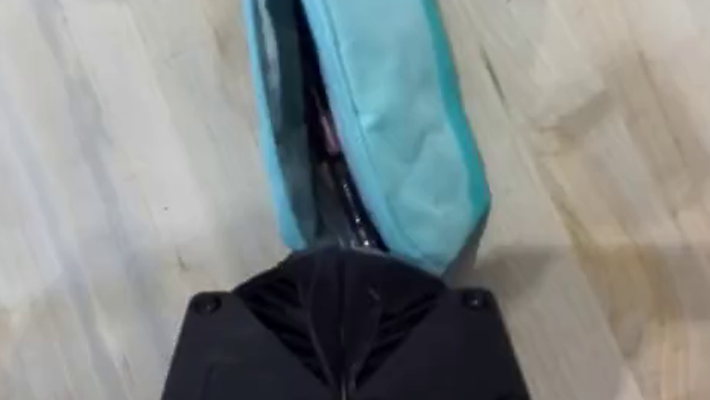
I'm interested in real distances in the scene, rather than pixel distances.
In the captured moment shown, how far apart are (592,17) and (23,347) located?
40.2cm

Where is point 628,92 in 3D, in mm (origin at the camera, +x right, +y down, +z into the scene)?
(133, -53, 277)

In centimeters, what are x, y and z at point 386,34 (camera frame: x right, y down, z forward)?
(1.3, -6.7, 22.6)

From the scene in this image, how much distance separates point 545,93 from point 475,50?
0.139 feet

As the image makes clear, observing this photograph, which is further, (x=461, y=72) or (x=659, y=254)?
(x=461, y=72)

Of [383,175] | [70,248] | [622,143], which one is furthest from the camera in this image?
[70,248]

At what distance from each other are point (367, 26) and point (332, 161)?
75mm

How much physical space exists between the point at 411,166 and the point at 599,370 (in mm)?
147

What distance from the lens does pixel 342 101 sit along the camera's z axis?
0.716 ft

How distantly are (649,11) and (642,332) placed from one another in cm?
15.6

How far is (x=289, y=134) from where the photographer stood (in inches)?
9.41

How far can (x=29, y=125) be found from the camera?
0.37 metres

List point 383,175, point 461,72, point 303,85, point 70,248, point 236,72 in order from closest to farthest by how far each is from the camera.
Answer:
1. point 383,175
2. point 303,85
3. point 461,72
4. point 236,72
5. point 70,248

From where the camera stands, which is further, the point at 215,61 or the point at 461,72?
the point at 215,61

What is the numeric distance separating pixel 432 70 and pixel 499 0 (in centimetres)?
8.0

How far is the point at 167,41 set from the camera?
1.136ft

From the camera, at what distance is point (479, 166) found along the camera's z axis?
280mm

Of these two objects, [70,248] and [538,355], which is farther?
[70,248]

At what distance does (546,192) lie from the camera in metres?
0.29

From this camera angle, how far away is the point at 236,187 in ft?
1.08

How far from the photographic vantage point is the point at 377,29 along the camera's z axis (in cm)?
22.4

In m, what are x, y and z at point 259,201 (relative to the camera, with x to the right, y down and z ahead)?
(-0.057, 0.001, 0.327)

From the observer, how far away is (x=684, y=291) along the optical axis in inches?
10.55
